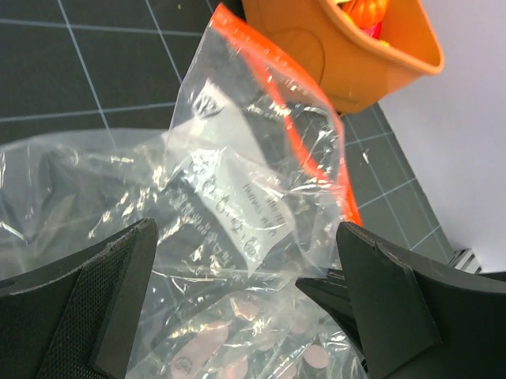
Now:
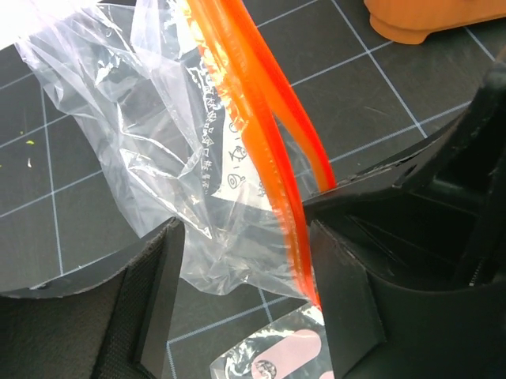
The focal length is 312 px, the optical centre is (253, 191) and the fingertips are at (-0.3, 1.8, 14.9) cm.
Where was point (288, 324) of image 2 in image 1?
[203, 320]
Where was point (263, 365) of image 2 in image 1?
[181, 362]
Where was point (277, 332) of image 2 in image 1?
[193, 328]
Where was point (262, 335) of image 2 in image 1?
[181, 334]
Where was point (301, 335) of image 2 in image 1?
[213, 328]
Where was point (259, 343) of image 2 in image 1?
[179, 341]
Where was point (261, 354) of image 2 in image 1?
[179, 350]
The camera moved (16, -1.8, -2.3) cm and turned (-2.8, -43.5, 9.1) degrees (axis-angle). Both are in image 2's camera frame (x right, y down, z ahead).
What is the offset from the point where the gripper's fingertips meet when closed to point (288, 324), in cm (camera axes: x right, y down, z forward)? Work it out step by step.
Same point in image 1: (203, 320)
Lens distortion: small
With the camera's turn undone = (203, 320) rotated by (2.8, 43.5, -9.1) degrees = (491, 314)
Shift in x = 491 - 288 = 203 px
Pixels from centre = 491 - 253 = 238 px
Depth = (focal length · move right - pixels from centre · move ahead) / shift = (312 · 16 - 238 · (-2.3)) / 203 = (4992 - (-547.4)) / 203 = 5539.4 / 203 = 27.3 cm
Right of the camera ≈ 3.1 cm
Down from the camera ≈ 11.8 cm
Offset = (right, down, depth) - fingertips = (3.1, 11.8, 27.3) - (-0.3, 1.8, 14.9) = (3.4, 10.0, 12.4) cm
Between the fingers? no
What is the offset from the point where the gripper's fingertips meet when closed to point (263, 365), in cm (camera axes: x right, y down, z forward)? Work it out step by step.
Same point in image 1: (181, 362)
Lens distortion: small
With the camera's turn undone = (181, 362) rotated by (2.8, 43.5, -9.1) degrees = (468, 358)
Shift in x = 468 - 263 = 205 px
Pixels from centre = 468 - 253 = 215 px
Depth = (focal length · move right - pixels from centre · move ahead) / shift = (312 · 16 - 215 · (-2.3)) / 205 = (4992 - (-494.5)) / 205 = 5486.5 / 205 = 26.8 cm
Right of the camera ≈ 0.9 cm
Down from the camera ≈ 15.2 cm
Offset = (right, down, depth) - fingertips = (0.9, 15.2, 26.8) - (-0.3, 1.8, 14.9) = (1.2, 13.4, 11.9) cm
Between the fingers? no
